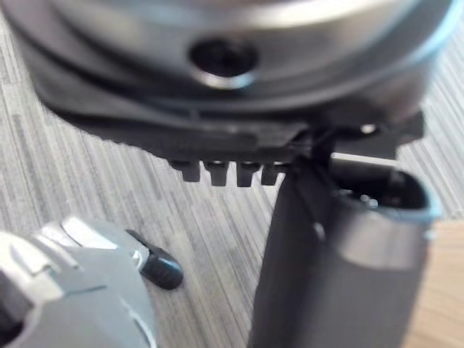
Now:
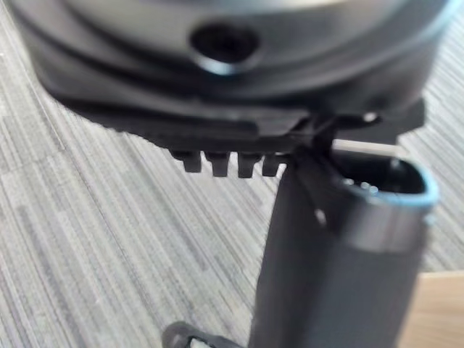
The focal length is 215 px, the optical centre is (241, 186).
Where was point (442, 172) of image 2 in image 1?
hidden
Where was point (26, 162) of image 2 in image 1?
[24, 77]
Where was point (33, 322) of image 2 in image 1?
[14, 208]
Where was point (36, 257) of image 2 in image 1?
[23, 158]
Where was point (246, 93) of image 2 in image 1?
moved
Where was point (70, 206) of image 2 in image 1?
[56, 123]
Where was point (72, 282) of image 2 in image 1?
[49, 184]
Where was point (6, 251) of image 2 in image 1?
out of view
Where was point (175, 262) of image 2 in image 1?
[137, 188]
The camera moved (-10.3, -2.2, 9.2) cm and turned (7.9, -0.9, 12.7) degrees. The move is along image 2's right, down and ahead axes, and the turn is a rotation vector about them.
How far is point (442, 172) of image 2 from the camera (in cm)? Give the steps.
Same point in image 1: hidden, so can't triangulate
Depth by eye: about 69.7 cm
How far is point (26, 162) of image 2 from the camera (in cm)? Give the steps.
Same point in image 1: (24, 77)
Lens distortion: too large to triangulate
Depth by eye: about 48.4 cm
